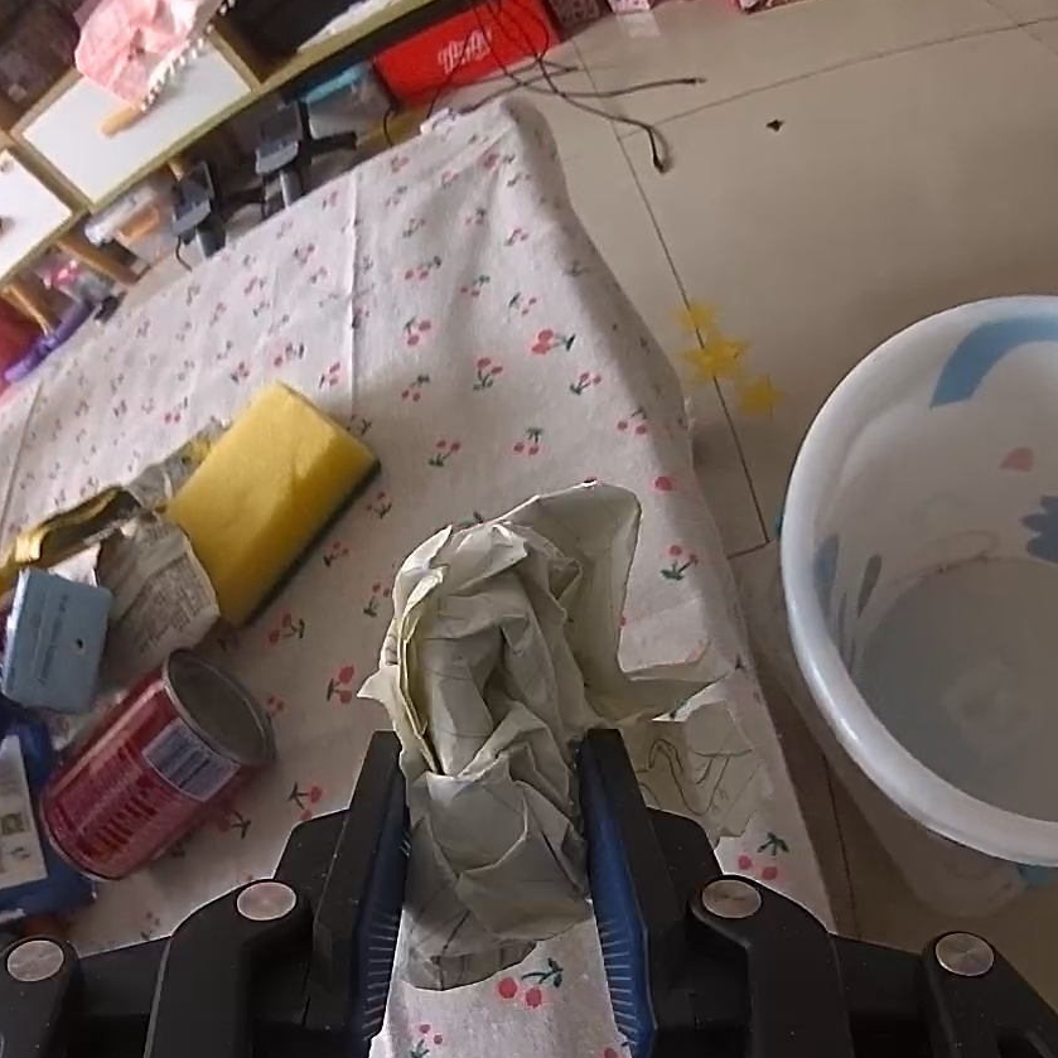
the yellow sponge-like block_width (m): 0.075
the yellow sponge-like block at (x=286, y=469) / the white bin at (x=1049, y=549) distance (m): 0.365
